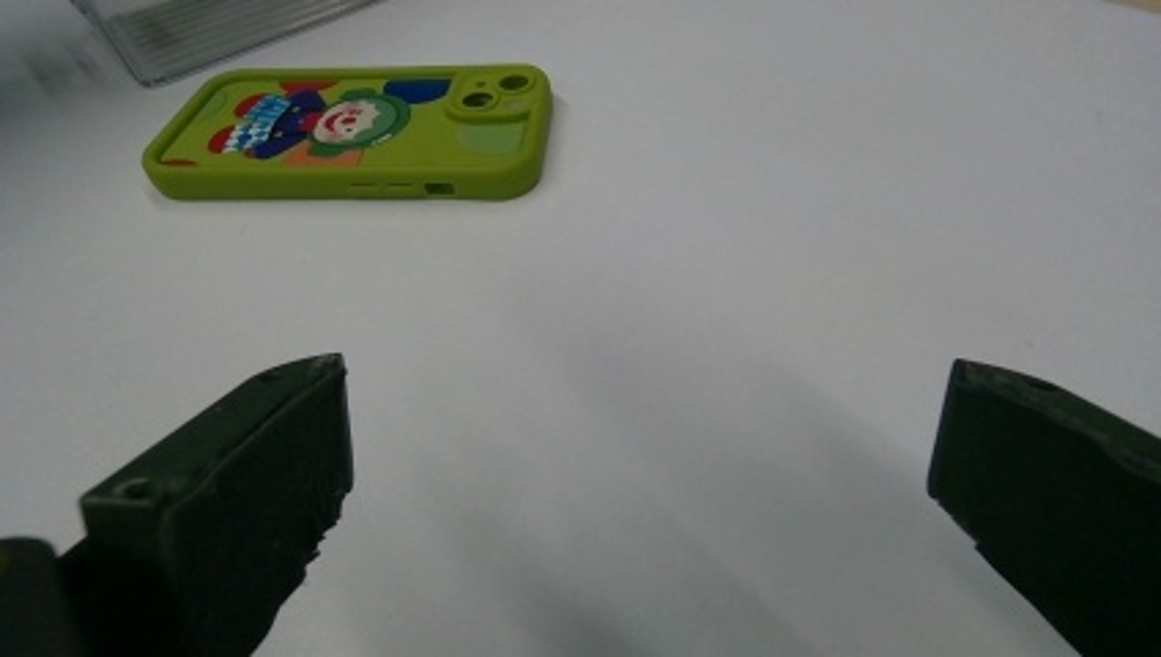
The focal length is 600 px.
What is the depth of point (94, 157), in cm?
25.2
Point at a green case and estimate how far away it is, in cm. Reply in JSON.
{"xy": [420, 130], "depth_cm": 23.1}
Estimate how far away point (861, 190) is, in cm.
21.2
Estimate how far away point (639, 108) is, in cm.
25.2
